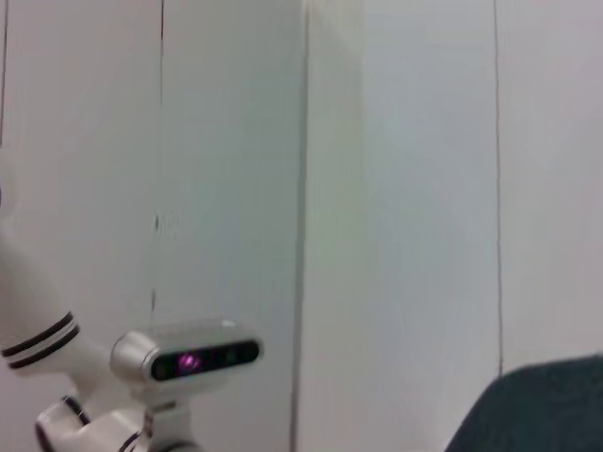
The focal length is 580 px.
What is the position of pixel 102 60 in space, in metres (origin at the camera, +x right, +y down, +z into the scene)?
(-0.438, -0.365, 1.291)

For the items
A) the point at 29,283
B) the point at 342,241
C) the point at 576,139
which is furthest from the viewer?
the point at 342,241

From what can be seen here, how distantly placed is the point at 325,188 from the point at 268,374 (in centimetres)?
45.3

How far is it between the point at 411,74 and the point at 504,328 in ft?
1.375

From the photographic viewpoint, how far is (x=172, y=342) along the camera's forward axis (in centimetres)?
37.1

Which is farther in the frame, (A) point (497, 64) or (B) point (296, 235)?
(B) point (296, 235)

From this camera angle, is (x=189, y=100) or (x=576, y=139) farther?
(x=189, y=100)

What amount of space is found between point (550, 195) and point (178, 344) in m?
0.440

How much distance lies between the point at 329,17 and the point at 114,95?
0.500m

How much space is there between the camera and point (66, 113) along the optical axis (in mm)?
1260

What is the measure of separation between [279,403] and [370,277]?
0.474 metres

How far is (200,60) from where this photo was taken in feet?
4.418

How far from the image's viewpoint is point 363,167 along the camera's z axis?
41.85 inches

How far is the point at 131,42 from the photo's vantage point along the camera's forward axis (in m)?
1.311

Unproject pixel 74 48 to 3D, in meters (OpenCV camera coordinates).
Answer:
(-0.493, -0.388, 1.277)

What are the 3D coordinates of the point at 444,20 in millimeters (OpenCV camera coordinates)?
(199, -287, 811)

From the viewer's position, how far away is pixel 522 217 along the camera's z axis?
66.3cm

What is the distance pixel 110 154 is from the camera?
1278 mm

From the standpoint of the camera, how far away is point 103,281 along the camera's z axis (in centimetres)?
125.5

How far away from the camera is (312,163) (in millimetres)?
1335

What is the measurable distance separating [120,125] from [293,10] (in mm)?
498

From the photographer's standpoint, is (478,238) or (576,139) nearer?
(576,139)

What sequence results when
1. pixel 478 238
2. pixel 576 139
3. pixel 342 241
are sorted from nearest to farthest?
pixel 576 139
pixel 478 238
pixel 342 241
